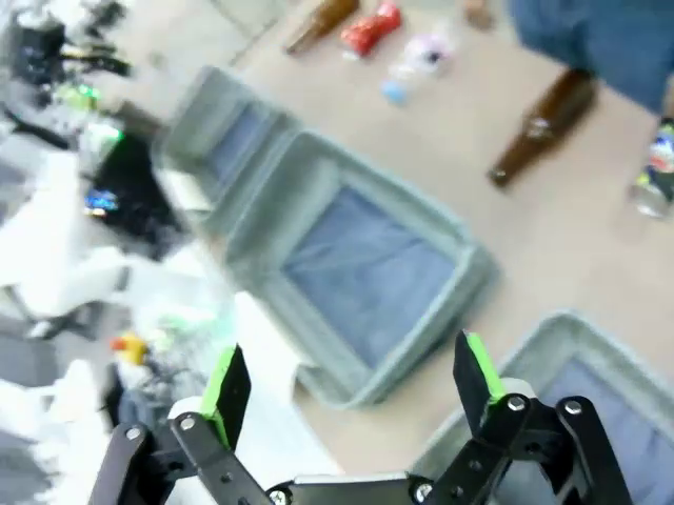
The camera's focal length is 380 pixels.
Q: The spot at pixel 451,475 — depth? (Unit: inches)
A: 2.9 in
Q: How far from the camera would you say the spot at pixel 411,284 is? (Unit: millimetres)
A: 442 mm
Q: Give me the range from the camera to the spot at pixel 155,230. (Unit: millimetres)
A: 2210 mm
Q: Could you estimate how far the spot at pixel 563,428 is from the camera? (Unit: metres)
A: 0.082 m
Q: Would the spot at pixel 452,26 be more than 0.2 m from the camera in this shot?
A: Yes
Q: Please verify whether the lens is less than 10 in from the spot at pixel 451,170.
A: No
